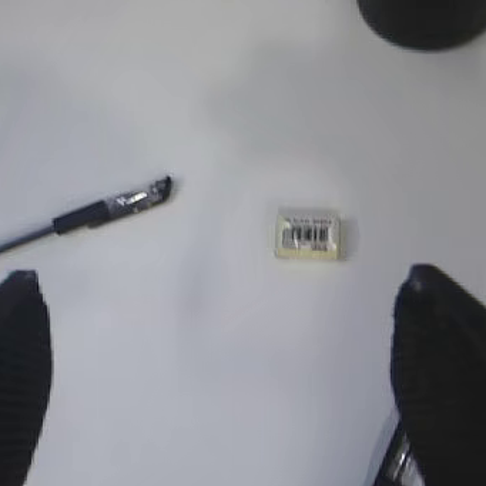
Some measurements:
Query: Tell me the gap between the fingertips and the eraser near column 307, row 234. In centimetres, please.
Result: 23.7 cm.
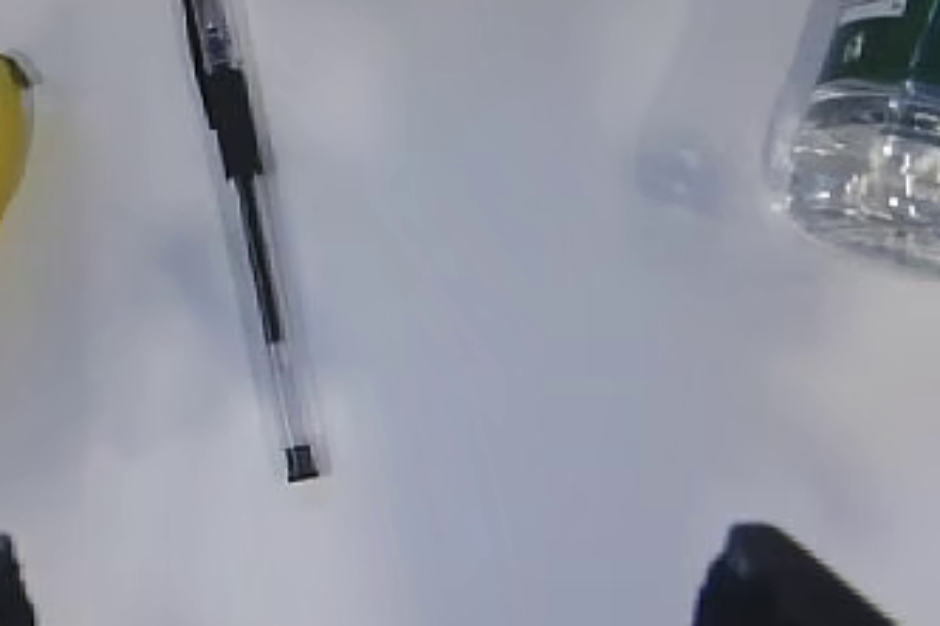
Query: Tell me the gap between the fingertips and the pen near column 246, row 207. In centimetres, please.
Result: 25.9 cm.
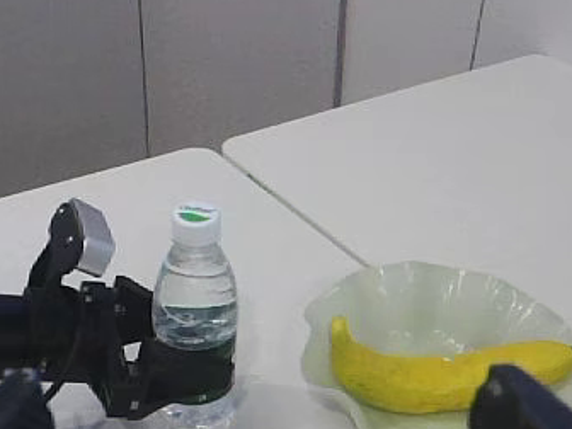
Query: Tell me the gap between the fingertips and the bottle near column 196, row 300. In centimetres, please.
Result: 44.8 cm.
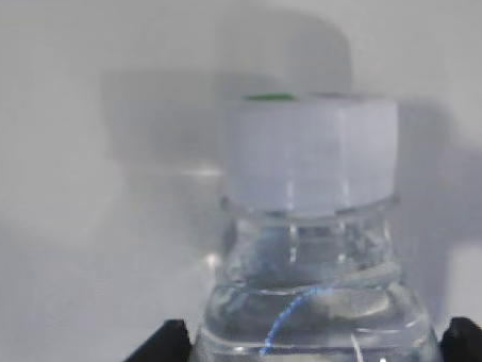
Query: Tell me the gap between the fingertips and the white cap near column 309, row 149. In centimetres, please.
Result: 4.2 cm.
